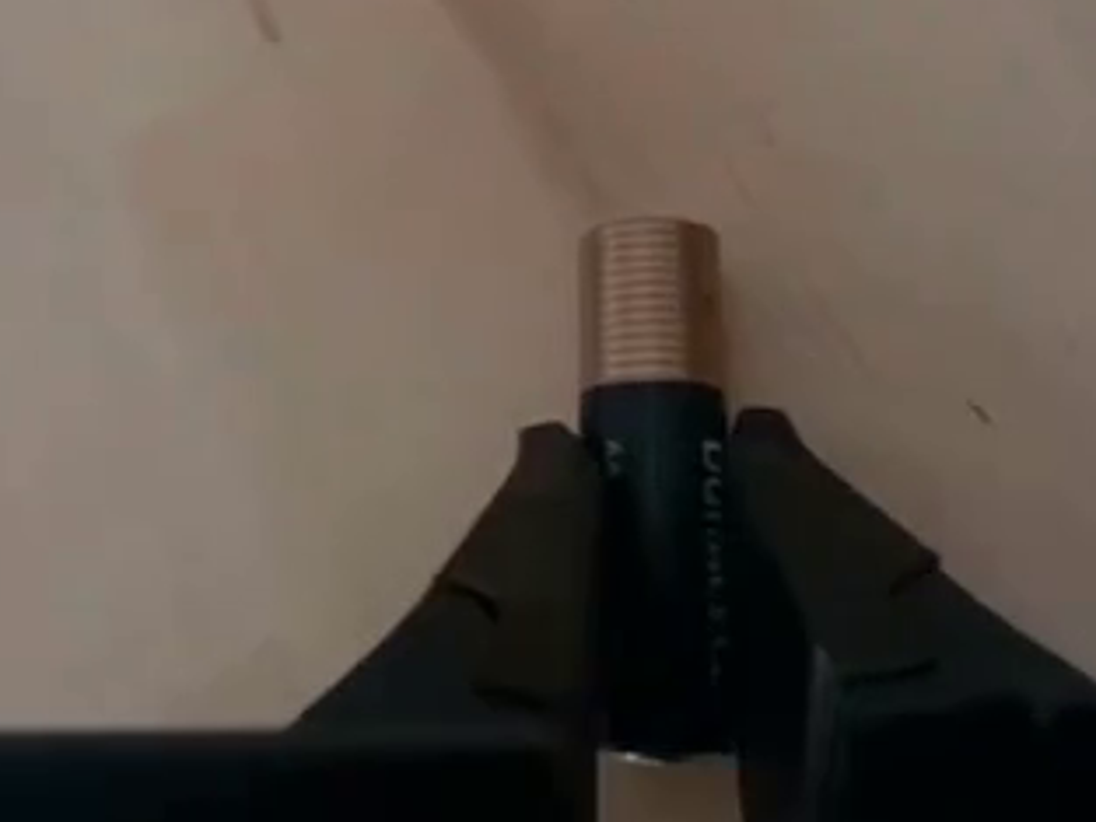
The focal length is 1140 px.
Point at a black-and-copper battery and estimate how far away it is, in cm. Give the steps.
Position in the image: (656, 417)
Edge pixels: (644, 218), (673, 756)
Size in pixels = √((673 − 644)² + (756 − 218)²) = 539 px
True size ≈ 4.2 cm
Depth = focal length × true size / size in pixels = 1140 × 4.2 / 539 = 8.9 cm
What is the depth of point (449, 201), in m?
0.106
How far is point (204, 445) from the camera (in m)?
0.105
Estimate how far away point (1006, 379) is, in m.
0.090
